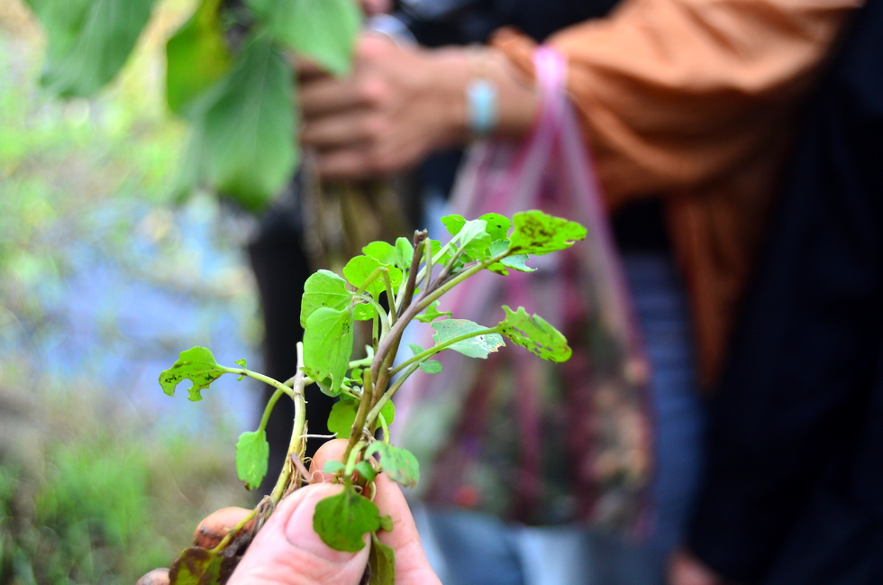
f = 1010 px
the wristband aperture needed: 2.4 centimeters.
the wristband @ [481, 101] to the plastic bag @ [529, 397] dist: 23.8 centimeters.
bigger one among the wristband and the plastic bag @ [529, 397]: The plastic bag.
